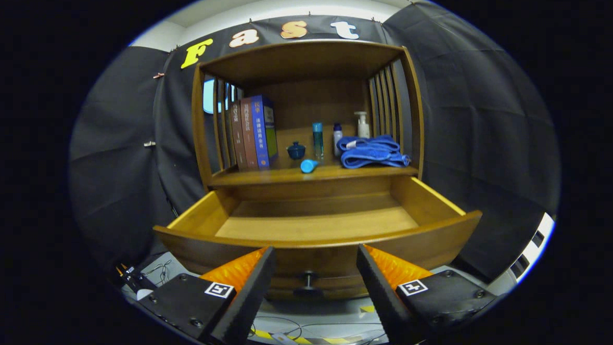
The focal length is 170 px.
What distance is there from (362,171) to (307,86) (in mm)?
498

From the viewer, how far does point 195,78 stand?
297mm

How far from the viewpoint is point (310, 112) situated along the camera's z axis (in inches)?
25.84

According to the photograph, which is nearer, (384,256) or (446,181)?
(384,256)

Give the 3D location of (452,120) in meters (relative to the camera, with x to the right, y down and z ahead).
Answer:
(0.741, -0.323, 0.593)

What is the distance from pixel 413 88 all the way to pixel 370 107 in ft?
1.18

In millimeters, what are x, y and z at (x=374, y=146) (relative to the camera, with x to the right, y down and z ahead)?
(164, -74, 384)

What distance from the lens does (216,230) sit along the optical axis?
0.35 metres

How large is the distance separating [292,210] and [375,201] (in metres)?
0.23

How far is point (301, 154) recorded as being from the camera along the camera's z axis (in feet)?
1.95

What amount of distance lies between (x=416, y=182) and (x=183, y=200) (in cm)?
147.1

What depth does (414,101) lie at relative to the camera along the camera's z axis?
11.27 inches

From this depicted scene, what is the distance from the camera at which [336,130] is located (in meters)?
0.57

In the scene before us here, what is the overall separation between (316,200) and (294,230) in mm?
150

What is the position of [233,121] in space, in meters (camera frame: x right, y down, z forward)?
(-0.239, -0.193, 0.502)

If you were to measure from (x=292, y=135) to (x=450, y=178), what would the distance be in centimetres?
84.5

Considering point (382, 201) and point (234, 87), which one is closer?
point (382, 201)

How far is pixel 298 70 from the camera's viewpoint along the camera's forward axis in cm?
48.9

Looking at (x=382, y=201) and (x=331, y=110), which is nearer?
(x=382, y=201)

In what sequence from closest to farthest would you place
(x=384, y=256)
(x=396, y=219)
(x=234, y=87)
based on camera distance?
(x=384, y=256) → (x=396, y=219) → (x=234, y=87)

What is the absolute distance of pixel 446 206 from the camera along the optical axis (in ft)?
0.67

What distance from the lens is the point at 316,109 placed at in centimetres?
65.0

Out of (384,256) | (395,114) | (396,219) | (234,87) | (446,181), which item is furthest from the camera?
(446,181)
